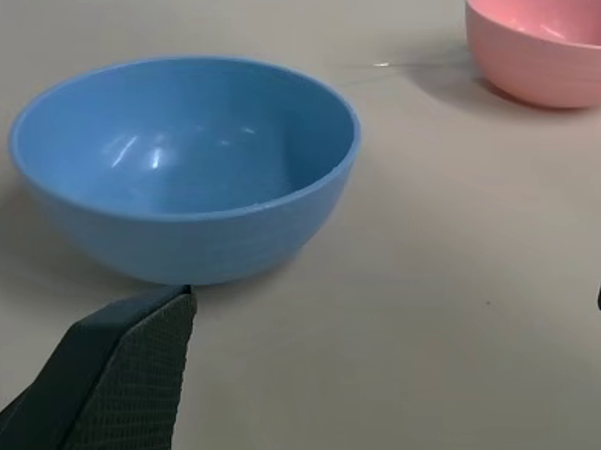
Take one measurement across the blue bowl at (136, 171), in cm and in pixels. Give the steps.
True size ≈ 11.4 cm
Edges: (19, 171), (350, 171)
Size in the image = 350 - 19 = 331 px
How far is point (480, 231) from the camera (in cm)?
28.6
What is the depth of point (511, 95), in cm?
41.1
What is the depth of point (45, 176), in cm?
23.2
